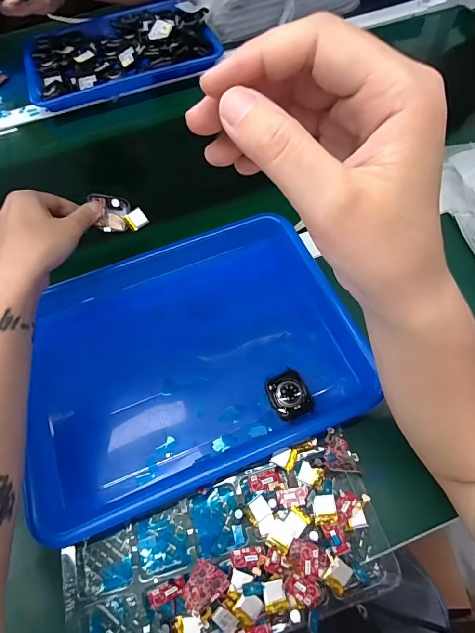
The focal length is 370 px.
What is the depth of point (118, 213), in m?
0.37
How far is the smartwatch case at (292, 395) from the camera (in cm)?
34.6
